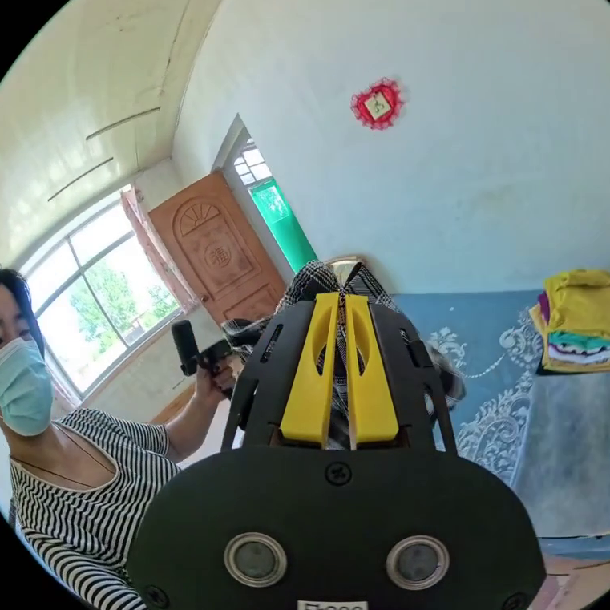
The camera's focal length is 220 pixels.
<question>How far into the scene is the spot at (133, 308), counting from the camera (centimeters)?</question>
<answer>About 301.6 cm.</answer>
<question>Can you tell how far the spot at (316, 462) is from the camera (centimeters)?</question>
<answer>About 4.8 cm.</answer>
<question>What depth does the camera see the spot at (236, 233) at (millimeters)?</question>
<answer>About 2433 mm.</answer>
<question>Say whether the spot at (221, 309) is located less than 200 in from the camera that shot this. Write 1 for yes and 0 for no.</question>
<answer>1</answer>
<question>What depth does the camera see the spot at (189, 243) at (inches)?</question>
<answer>About 87.5 in.</answer>
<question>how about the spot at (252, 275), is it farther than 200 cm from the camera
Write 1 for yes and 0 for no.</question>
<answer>1</answer>
